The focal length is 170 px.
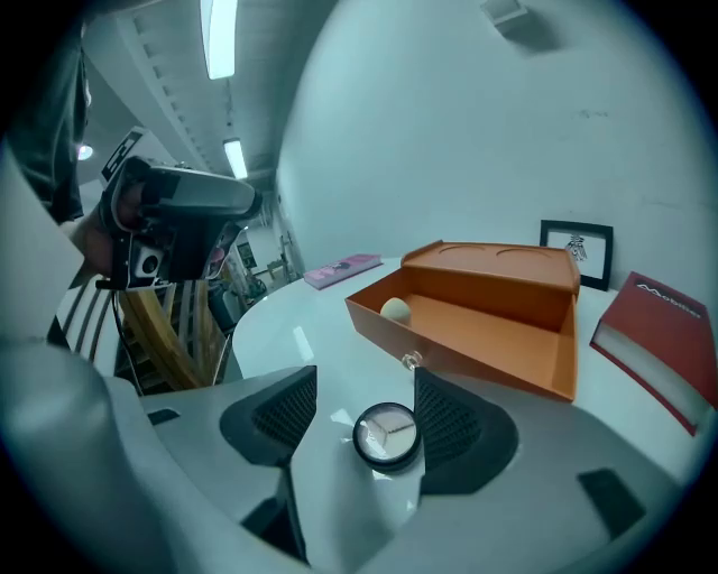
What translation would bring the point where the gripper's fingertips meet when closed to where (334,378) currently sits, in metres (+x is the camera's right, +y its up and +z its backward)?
(-0.020, -0.054, -0.075)

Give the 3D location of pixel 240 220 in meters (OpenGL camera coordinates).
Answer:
(-0.096, 0.054, -0.118)

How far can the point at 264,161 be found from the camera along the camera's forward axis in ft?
7.968

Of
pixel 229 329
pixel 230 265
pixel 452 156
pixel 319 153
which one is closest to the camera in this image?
pixel 452 156

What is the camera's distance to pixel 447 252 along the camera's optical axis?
28.3 cm

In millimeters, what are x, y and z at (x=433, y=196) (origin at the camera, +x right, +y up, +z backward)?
(229, 270, -452)

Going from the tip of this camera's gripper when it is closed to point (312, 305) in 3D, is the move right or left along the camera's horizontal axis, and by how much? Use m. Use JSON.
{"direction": "left", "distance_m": 0.100}

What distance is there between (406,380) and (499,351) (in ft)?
0.342

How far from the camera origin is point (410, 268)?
0.272m

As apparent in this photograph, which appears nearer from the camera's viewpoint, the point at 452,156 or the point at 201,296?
the point at 452,156

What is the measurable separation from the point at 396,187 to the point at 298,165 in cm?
137.9

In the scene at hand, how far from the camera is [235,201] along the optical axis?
10.0cm

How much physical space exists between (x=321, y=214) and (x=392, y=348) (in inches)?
53.43

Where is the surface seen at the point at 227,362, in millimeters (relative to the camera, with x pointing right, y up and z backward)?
(-1345, -791, -1402)

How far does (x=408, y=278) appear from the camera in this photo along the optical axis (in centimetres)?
28.9

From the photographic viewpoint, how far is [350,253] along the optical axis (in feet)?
3.636

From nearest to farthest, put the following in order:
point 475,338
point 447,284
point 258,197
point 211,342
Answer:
point 258,197 → point 475,338 → point 447,284 → point 211,342

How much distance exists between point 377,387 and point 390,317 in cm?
7.5

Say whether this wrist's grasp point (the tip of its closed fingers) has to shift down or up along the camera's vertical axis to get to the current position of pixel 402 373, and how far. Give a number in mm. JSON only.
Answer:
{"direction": "down", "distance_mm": 41}

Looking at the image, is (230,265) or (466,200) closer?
(466,200)

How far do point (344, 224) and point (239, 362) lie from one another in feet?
3.128

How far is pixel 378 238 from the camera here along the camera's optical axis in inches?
30.68

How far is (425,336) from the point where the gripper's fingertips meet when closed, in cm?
6.8

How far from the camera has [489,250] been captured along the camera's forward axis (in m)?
0.239

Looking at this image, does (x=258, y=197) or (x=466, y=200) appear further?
(x=466, y=200)

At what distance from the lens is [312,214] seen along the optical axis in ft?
4.961

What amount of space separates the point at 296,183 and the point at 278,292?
164.0 cm
